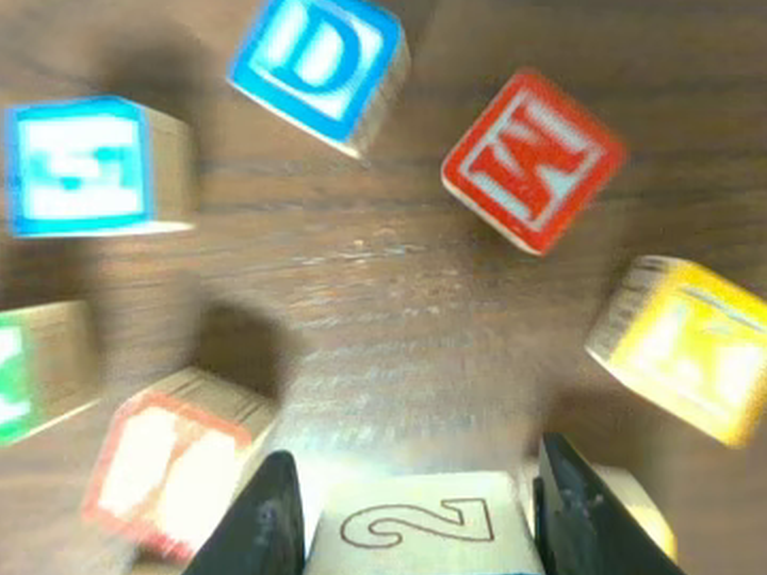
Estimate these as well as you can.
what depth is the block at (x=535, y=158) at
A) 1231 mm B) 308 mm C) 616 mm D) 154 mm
D) 154 mm
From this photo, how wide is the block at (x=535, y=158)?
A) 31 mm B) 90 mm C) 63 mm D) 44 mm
A) 31 mm
